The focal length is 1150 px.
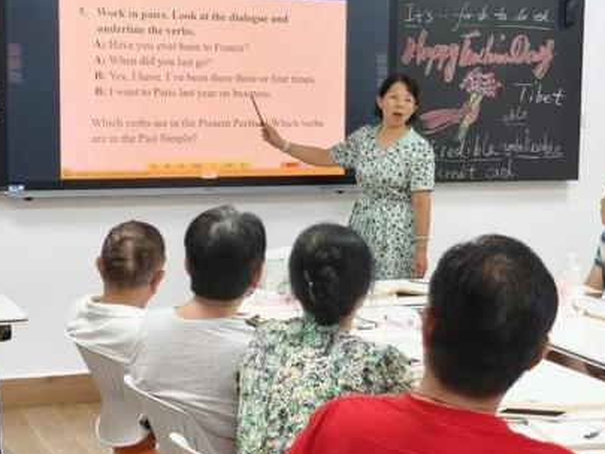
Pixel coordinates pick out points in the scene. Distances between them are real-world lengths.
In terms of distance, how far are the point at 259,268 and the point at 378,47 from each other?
319cm

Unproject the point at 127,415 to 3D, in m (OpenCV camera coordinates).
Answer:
(-0.48, 0.52, 3.21)

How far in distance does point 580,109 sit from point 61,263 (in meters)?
2.88

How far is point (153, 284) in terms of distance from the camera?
10.9 feet

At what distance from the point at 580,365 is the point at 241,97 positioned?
7.86 ft

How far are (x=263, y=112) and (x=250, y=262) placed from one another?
2949mm

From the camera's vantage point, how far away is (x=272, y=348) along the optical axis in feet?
7.60

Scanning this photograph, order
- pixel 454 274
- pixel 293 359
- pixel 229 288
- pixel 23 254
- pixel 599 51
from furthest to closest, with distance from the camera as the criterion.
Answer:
pixel 599 51
pixel 23 254
pixel 229 288
pixel 293 359
pixel 454 274

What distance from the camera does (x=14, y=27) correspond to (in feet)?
16.7

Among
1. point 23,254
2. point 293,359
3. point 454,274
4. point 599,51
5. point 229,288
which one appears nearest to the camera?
point 454,274

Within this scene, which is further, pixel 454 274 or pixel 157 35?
pixel 157 35

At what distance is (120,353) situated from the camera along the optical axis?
10.3ft

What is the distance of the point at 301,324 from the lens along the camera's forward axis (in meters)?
2.31

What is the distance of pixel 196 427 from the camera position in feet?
8.48

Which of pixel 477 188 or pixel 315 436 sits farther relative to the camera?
pixel 477 188

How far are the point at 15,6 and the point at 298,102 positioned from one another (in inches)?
55.2

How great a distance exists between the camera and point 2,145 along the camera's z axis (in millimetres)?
5156

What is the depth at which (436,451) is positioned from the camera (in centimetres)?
152

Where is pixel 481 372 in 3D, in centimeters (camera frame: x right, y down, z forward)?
(25, 20, 157)

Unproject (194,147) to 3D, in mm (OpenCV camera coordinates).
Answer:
(-511, -380, 5469)

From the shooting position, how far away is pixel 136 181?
5.37 meters

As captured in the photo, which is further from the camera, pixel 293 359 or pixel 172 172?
pixel 172 172

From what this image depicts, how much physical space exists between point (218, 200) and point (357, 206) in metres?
0.71
